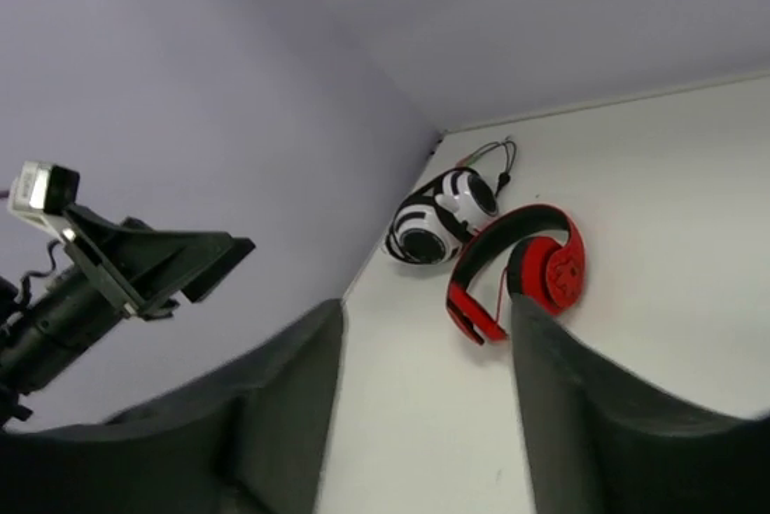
which farther the earcup at column 525, row 269 vs the black-and-white headphones at column 445, row 213: the black-and-white headphones
required jaw opening for the black-and-white headphones at column 445, row 213: 0.092 m
